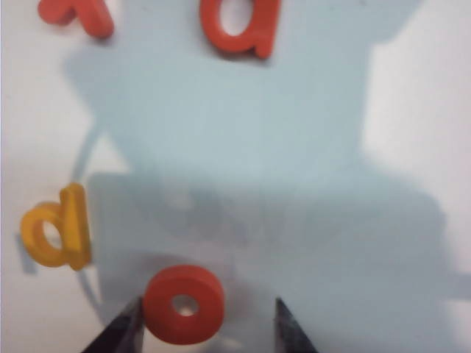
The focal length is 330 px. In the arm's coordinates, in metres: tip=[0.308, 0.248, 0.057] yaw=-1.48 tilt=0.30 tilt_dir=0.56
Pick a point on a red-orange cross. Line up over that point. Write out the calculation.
Red-orange cross: pixel (77, 12)
Where the gripper would land: (216, 283)
Gap right in the image: about -0.040 m
Gap up in the image: about 0.079 m
Image right, in the arm's axes = (cos(yaw), sin(yaw)) = (cos(-1.48), sin(-1.48)) = (0.091, -0.996)
Image up, in the arm's axes = (-sin(yaw), cos(yaw)) = (0.996, 0.091)
Move = gap right * image right + gap up * image up = -0.040 * (0.091, -0.996) + 0.079 * (0.996, 0.091) = (0.075, 0.047) m
Target = tip + move = (0.308, 0.248) + (0.075, 0.047) = (0.383, 0.295) m
Distance to move = sqrt(0.075^2 + 0.047^2) = 0.089 m
Already lined up (within 0.02 m)? 0.089 >= 0.02, so no
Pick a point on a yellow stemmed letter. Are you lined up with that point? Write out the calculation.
Yellow stemmed letter: pixel (57, 227)
Where the gripper would land: (216, 283)
Gap right in the image: about -0.058 m
Gap up in the image: about 0.011 m
Image right, in the arm's axes = (cos(yaw), sin(yaw)) = (cos(-1.48), sin(-1.48)) = (0.091, -0.996)
Image up, in the arm's axes = (-sin(yaw), cos(yaw)) = (0.996, 0.091)
Move = gap right * image right + gap up * image up = -0.058 * (0.091, -0.996) + 0.011 * (0.996, 0.091) = (0.006, 0.059) m
Target = tip + move = (0.308, 0.248) + (0.006, 0.059) = (0.314, 0.307) m
Distance to move = sqrt(0.006^2 + 0.059^2) = 0.059 m
Lined up (within 0.02 m)? 0.059 >= 0.02, so no
